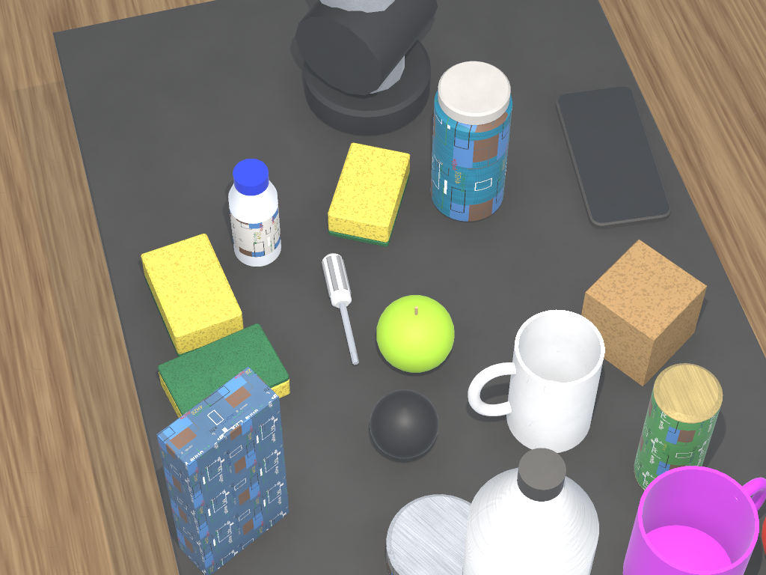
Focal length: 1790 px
how far away is the spot at column 662, row 187 from the camera in this shot
(A) 5.4 ft
(B) 9.5 ft
(C) 3.0 ft
(A)

Find the distance between the mug at pixel column 541, row 400 and the camera.
(A) 1.1 ft
(B) 2.3 ft
(C) 4.7 ft
(D) 0.5 ft
(C)

Estimate how far from the lens the ball at pixel column 404, row 424 is.
(A) 8.5 ft
(B) 4.7 ft
(C) 1.5 ft
(D) 2.6 ft
(B)

Does the sponge at pixel column 191, row 293 fall at a range of less than 2 ft from the camera?
(A) Yes
(B) No
(B)

The spot at column 712, row 226 is less than 15 ft from camera, true?
(A) Yes
(B) No
(A)

Of the spot at column 239, row 248 and the spot at column 737, row 276, which has the smaller depth?
(A) the spot at column 239, row 248
(B) the spot at column 737, row 276
(A)

what is distance of the spot at column 412, row 342 to the camera
(A) 4.9 ft
(B) 8.2 ft
(A)

